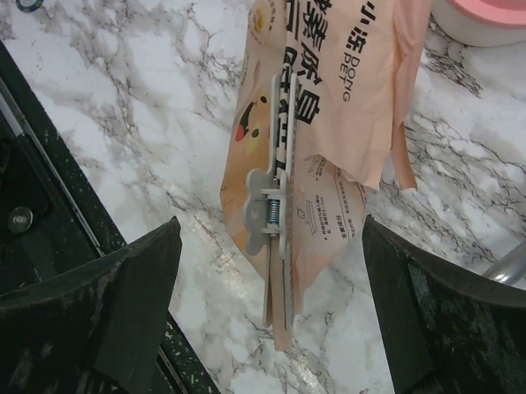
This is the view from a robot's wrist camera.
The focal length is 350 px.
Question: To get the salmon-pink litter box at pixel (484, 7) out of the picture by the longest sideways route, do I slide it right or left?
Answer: left

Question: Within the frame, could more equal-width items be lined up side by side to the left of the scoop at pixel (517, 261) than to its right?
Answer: yes

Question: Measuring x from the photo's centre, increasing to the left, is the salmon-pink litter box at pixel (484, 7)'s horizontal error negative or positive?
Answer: negative

